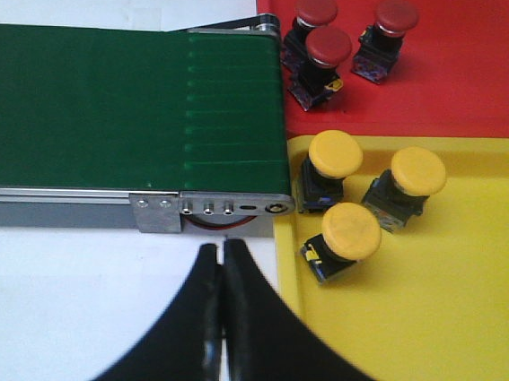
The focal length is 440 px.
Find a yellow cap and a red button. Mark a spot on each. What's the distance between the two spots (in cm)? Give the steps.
Yellow cap: at (336, 154), depth: about 30.9 cm
Red button: at (316, 8), depth: about 38.3 cm
Offset in the image plane: about 12.6 cm
Depth offset = 38.3 - 30.9 = 7.4 cm
Total distance = sqrt(offset in the image plane^2 + depth offset^2) = sqrt(12.6^2 + 7.4^2) = 14.6 cm
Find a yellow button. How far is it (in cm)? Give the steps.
Pixel: (350, 228)
Edges: (322, 231), (381, 231)
Size in the image = 381 - 322 = 59 px
Physical size: about 3.7 cm
Distance from the camera = focal length * physical size / size in the image = 440 * 3.7 / 59 = 27.6 cm
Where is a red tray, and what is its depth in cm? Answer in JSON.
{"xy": [446, 89], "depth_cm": 44.1}
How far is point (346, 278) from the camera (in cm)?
34.2
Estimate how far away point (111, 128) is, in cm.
32.1
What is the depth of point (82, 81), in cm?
34.1
